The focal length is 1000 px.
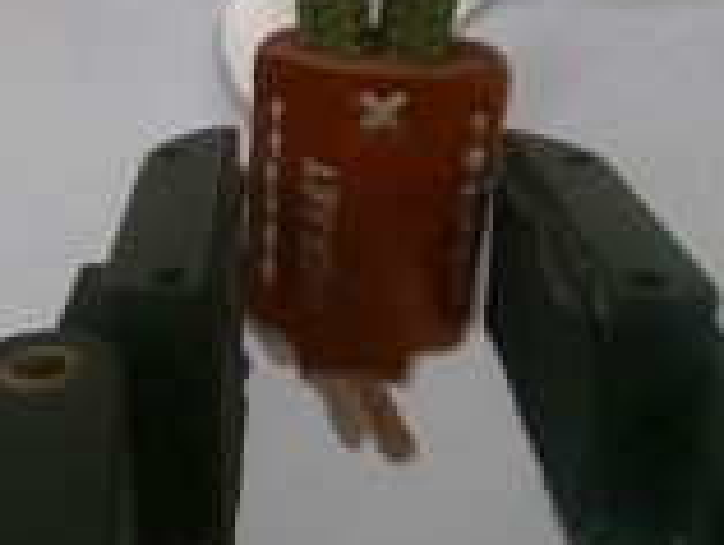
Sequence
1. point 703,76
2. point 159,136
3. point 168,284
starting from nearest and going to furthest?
point 168,284 → point 159,136 → point 703,76

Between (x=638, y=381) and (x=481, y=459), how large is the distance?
0.21 meters

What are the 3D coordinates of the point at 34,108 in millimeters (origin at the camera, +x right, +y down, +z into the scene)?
(-87, -44, 260)

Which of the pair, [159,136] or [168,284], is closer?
[168,284]

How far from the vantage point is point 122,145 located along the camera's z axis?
265 mm

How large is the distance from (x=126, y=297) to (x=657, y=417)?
0.04m

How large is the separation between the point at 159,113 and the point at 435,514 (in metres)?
0.13

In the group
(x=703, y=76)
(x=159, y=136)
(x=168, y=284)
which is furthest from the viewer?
(x=703, y=76)

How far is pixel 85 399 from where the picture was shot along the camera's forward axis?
0.235 ft

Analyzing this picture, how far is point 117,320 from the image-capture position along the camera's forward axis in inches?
3.07

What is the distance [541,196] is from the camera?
0.10 m

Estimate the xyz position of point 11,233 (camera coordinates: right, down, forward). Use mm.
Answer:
(-92, -10, 258)

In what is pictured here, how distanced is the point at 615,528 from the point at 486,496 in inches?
7.99

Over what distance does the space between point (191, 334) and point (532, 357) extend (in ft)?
0.11

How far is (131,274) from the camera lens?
3.12 inches

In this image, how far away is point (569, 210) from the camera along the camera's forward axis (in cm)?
9.2

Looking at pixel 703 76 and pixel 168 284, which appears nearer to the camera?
pixel 168 284

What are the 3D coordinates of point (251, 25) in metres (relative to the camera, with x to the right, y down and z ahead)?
(-0.030, -0.066, 0.264)

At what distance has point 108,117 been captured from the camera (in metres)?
0.26

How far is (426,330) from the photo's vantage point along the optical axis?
0.10 metres

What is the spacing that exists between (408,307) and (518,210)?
0.01 metres

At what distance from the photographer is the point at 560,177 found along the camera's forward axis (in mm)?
99

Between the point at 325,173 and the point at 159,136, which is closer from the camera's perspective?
the point at 325,173
